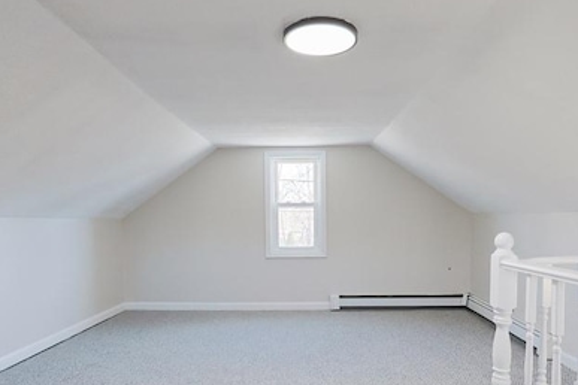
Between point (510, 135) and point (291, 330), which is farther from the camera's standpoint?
point (291, 330)

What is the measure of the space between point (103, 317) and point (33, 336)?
1111mm

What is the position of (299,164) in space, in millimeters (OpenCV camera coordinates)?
(124, -296, 5075)

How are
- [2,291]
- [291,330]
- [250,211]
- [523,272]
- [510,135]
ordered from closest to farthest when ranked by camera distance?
1. [523,272]
2. [510,135]
3. [2,291]
4. [291,330]
5. [250,211]

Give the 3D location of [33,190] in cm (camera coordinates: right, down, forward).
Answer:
(-173, 0, 305)

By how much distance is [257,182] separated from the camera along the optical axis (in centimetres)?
500

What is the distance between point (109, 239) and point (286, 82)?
9.91ft

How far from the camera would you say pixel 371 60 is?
7.68ft

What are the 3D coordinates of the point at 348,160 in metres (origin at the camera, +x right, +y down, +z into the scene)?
(0.67, -0.34, 4.99)

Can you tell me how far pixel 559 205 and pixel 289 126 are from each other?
2.13m

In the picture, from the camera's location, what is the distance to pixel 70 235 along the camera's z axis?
4.02 meters

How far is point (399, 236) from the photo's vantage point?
4.88 metres

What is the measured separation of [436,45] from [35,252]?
3.23 meters

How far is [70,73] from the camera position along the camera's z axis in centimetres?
226

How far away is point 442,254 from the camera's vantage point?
15.9 feet

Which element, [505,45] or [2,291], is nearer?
[505,45]

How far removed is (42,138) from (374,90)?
198cm

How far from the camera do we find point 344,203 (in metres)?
4.97

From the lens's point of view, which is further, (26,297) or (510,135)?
(26,297)

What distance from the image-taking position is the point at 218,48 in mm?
2184

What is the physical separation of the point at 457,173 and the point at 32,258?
3529 mm

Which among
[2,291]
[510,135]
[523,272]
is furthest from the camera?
[2,291]

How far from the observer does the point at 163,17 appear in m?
1.89
